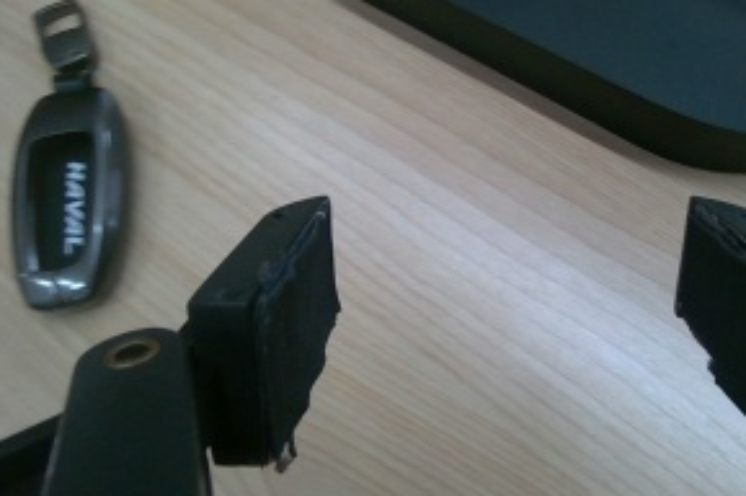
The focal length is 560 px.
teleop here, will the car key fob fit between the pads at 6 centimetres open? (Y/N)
Y.
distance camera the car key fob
20.5 centimetres.
